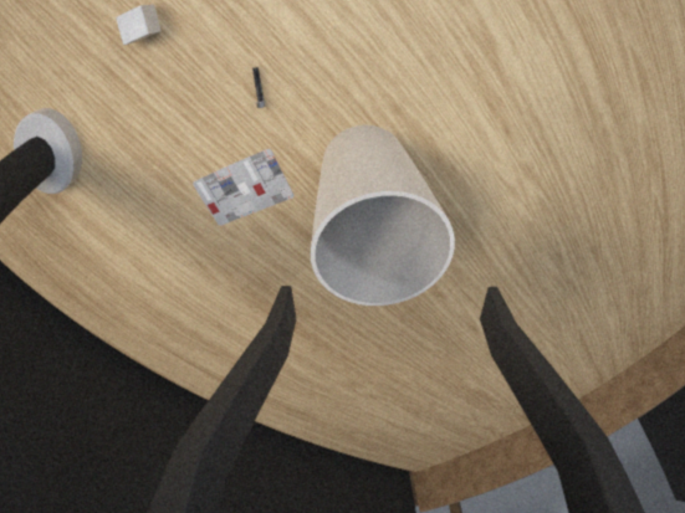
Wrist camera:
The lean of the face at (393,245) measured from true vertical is 3 degrees.
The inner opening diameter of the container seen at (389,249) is 8.2 cm.
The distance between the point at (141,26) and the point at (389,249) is 26.5 cm.
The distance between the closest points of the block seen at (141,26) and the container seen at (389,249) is 17.7 cm.
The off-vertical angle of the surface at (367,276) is 2 degrees.
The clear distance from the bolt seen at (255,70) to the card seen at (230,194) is 4.0 cm.
